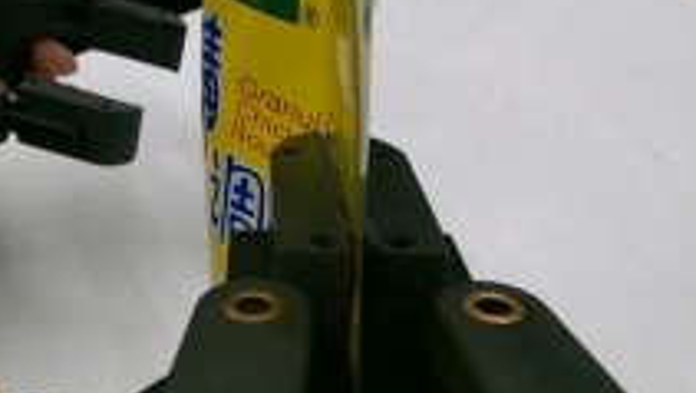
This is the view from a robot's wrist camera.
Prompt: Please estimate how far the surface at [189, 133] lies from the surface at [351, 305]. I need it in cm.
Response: 35 centimeters

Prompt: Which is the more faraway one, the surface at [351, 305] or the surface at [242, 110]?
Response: the surface at [242, 110]

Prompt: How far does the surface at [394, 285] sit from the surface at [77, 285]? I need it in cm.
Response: 28 centimeters

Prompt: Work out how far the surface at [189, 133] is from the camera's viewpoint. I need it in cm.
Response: 42 centimeters

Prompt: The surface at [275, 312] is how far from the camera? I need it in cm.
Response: 7 centimeters

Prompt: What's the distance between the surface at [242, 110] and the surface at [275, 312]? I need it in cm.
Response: 7 centimeters

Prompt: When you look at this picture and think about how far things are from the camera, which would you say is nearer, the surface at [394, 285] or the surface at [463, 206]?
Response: the surface at [394, 285]

